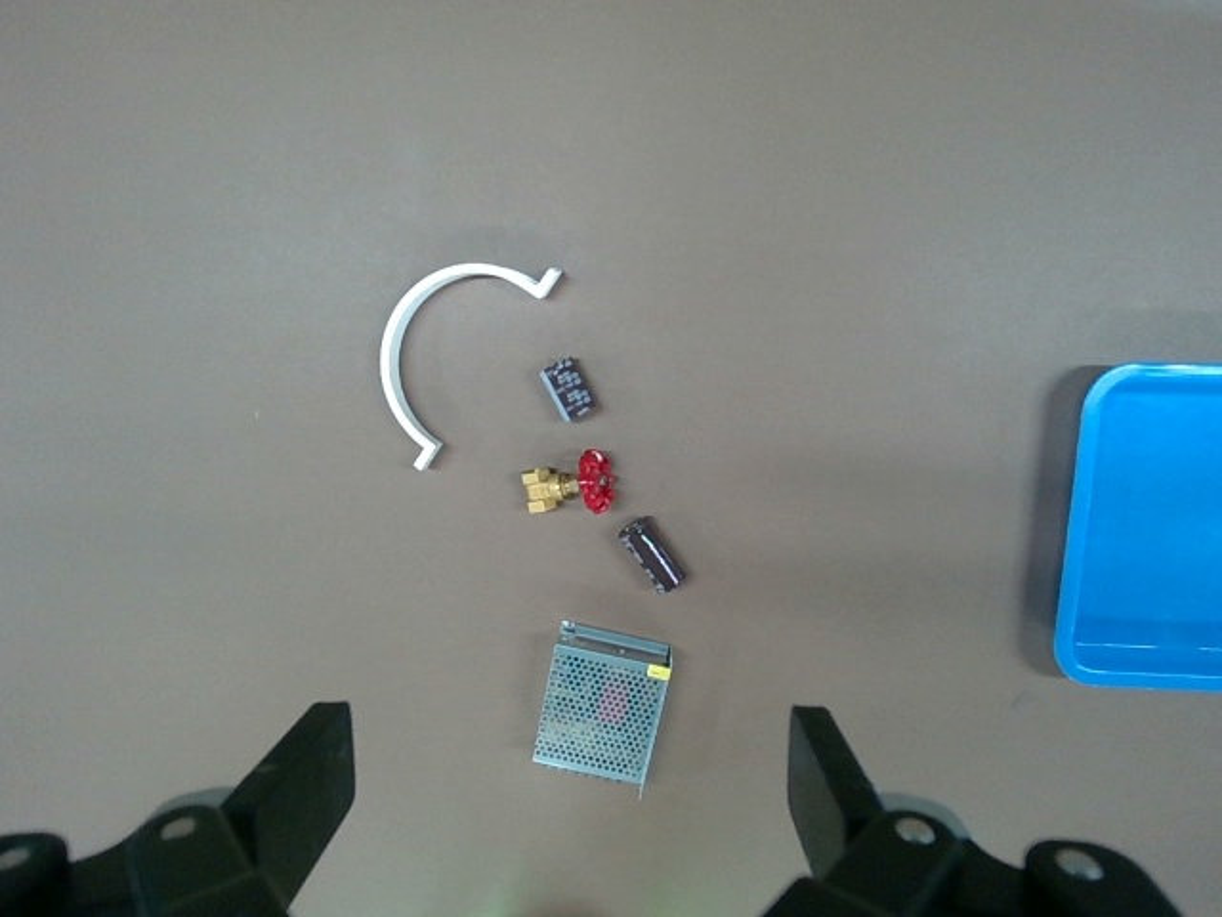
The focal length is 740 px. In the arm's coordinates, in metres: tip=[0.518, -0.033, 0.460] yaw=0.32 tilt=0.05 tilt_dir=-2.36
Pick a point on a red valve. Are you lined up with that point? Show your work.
Red valve: at (596, 478)
Where the gripper would land: (631, 478)
Error right in the picture ≈ -0.027 m
Error up in the picture ≈ 0.006 m
Picture right, in the arm's axes = (cos(yaw), sin(yaw)) = (cos(0.32), sin(0.32)) = (0.949, 0.315)
Picture up, in the arm's axes = (-sin(yaw), cos(yaw)) = (-0.315, 0.949)
Move = error right × picture right + error up × picture up = -0.027 × (0.949, 0.315) + 0.006 × (-0.315, 0.949) = (-0.028, -0.003) m
Target = tip + move = (0.518, -0.033) + (-0.028, -0.003) = (0.490, -0.036) m
Distance to move = √((-0.028)² + (-0.003)²) = 0.028 m
Lined up (within 0.02 m)? 0.028 ≥ 0.02, so no
